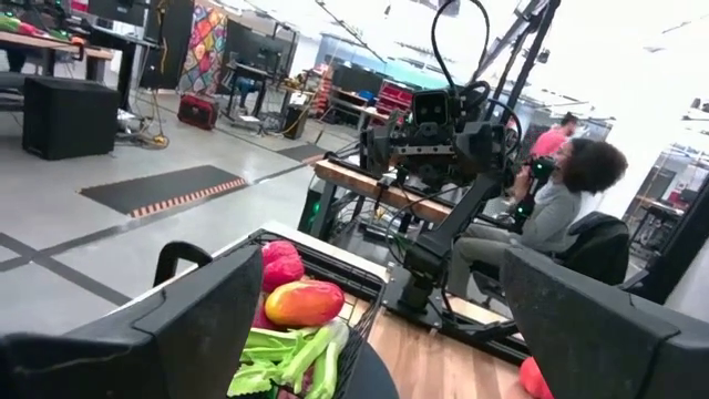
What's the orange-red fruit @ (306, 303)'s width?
6.0 cm
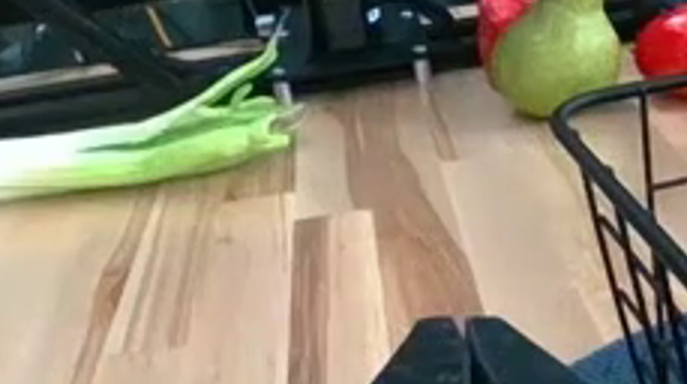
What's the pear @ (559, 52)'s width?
8.1 cm
